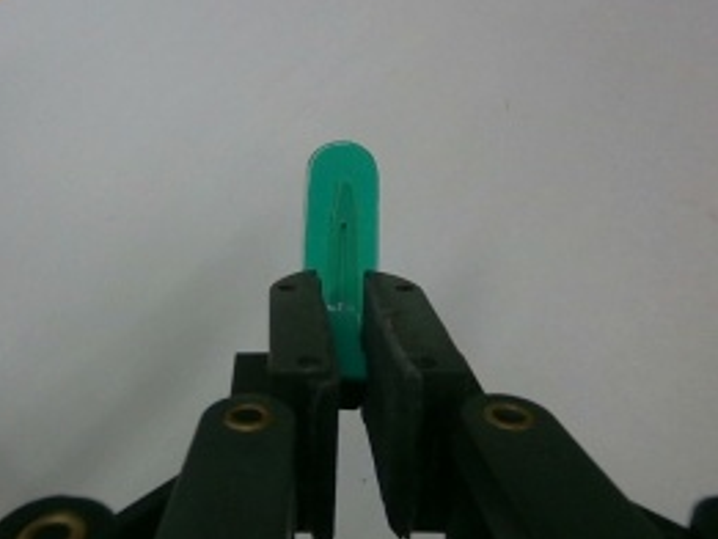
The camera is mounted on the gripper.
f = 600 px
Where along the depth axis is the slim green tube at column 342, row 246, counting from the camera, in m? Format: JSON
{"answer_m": 0.129}
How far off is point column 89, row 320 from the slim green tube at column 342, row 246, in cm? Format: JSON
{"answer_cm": 10.4}
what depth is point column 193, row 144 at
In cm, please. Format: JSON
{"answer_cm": 22.8}
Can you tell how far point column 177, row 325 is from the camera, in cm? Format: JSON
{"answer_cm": 18.6}
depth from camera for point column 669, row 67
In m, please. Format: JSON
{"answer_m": 0.254}
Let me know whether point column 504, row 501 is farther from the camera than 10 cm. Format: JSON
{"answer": false}
